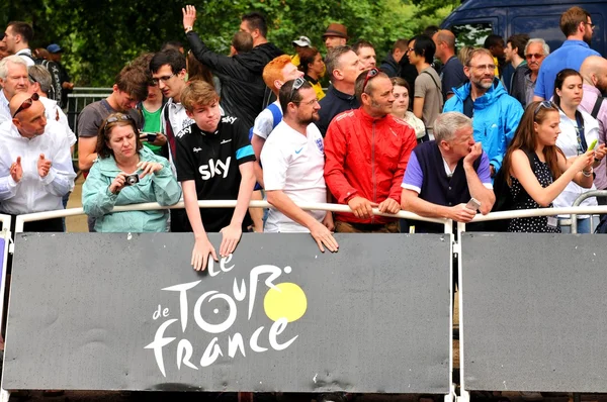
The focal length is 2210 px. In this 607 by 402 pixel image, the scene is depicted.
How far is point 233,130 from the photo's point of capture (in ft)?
49.0

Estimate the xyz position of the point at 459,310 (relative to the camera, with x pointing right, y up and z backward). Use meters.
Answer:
(0.97, -0.68, -13.74)

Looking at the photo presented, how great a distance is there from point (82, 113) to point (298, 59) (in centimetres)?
507

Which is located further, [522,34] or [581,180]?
[522,34]

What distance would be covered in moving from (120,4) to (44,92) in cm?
2219

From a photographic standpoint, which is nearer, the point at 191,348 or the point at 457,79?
the point at 191,348

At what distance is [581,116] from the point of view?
17.8 meters

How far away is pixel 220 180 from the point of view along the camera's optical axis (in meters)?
15.0

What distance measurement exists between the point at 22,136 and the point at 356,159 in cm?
241

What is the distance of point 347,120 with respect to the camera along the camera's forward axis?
15312mm

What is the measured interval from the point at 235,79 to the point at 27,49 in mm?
4568

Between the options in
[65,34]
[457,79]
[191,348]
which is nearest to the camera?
[191,348]

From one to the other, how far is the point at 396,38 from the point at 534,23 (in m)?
15.4

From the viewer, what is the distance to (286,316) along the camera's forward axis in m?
13.8

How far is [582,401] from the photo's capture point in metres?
15.1

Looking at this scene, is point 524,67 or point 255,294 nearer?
point 255,294

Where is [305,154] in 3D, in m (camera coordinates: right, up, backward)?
(0.01, 0.32, -15.02)

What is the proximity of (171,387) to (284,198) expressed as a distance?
1.51 m

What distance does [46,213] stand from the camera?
47.4ft

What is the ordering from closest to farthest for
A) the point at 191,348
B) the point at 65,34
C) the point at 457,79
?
1. the point at 191,348
2. the point at 457,79
3. the point at 65,34

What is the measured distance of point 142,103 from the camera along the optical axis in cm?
1820

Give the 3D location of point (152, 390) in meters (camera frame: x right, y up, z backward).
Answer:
(-0.94, -1.18, -13.79)

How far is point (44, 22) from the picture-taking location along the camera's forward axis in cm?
4278
